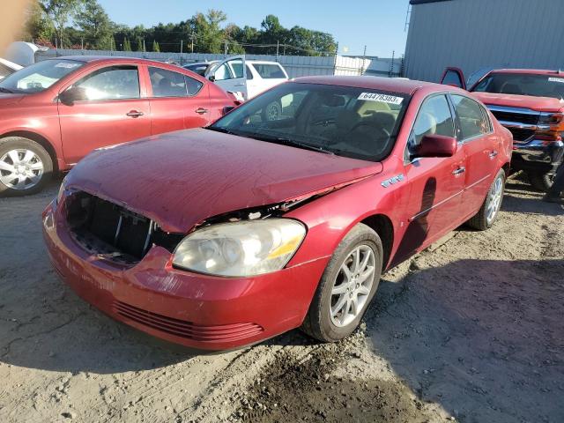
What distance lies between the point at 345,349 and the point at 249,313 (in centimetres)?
88

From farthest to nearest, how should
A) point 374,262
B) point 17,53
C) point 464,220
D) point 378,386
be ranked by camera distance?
point 17,53, point 464,220, point 374,262, point 378,386

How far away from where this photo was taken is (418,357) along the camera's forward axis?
108 inches

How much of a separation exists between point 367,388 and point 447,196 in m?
1.91

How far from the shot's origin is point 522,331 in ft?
10.3

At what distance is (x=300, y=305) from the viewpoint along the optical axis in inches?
94.4

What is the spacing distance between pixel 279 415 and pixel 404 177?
174 centimetres

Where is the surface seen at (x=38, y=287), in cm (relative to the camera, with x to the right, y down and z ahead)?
(-168, 53, 313)

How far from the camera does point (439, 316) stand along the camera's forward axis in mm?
3238

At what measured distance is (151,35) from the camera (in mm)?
75625

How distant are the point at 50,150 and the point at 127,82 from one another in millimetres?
1329

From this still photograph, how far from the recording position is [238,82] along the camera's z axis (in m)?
13.3

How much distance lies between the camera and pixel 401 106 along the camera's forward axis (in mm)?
3404

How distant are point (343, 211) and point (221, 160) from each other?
84 centimetres

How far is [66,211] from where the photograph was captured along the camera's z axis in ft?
9.06

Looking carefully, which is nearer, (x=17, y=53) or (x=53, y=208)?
(x=53, y=208)

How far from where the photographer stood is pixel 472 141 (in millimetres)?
4137

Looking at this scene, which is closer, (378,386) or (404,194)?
(378,386)

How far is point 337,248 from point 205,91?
489cm

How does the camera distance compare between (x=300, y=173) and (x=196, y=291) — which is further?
(x=300, y=173)

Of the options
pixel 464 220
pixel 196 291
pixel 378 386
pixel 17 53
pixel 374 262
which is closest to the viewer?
pixel 196 291

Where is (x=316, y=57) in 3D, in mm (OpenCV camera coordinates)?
(1745, -7711, 22703)

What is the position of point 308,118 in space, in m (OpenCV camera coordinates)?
(0.21, -0.73, 3.58)
